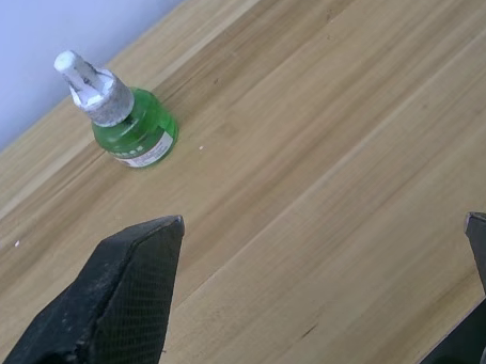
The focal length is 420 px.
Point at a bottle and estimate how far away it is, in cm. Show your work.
Position in the image: (132, 125)
Endpoints: (55, 66), (167, 151)
Span in the image = √((167 − 55)² + (151 − 66)²) = 141 px
True span ≈ 8.6 cm
Depth = focal length × true span ÷ span in the image = 420 × 8.6 ÷ 141 = 25.6 cm
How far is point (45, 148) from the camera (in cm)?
32.8
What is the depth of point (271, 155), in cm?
27.2
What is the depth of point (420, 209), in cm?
23.1
